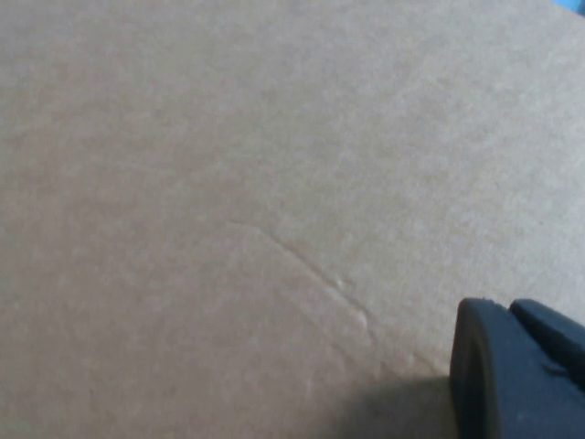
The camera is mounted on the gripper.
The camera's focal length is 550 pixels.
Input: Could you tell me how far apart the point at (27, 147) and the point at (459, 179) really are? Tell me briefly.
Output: Estimated: 137 millimetres.
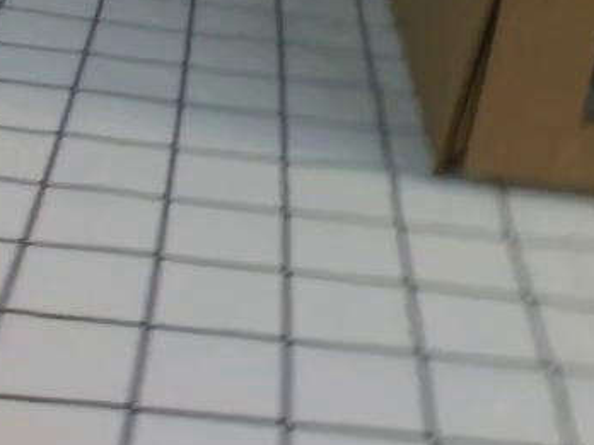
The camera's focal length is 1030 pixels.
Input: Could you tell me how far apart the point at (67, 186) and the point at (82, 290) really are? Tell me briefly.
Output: Estimated: 63 millimetres.
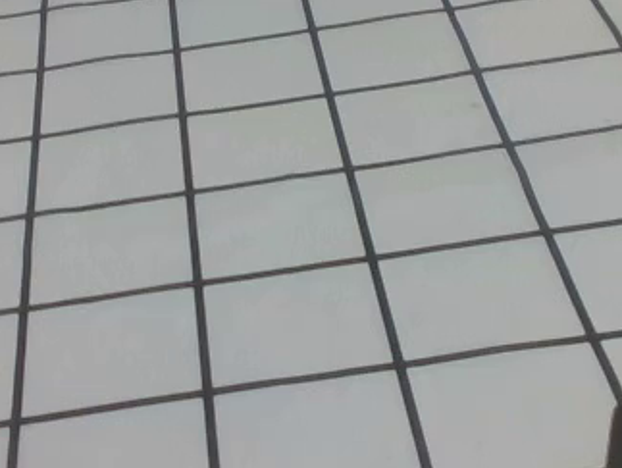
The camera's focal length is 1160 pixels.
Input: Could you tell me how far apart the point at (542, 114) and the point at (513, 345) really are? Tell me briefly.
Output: Estimated: 92 millimetres.
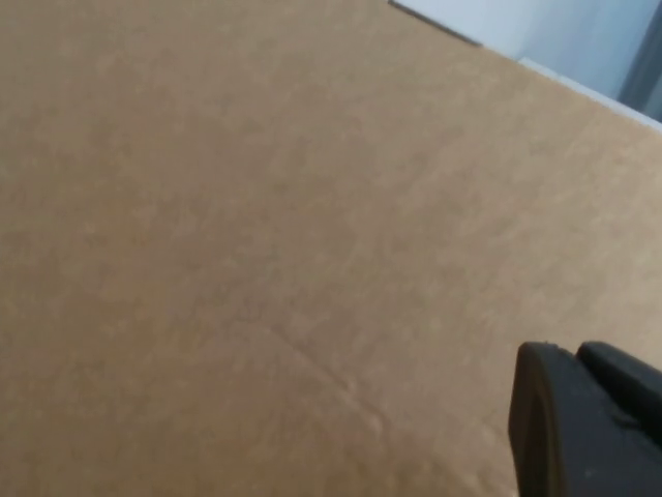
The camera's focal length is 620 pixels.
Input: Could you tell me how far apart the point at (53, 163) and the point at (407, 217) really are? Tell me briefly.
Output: Estimated: 121 millimetres.
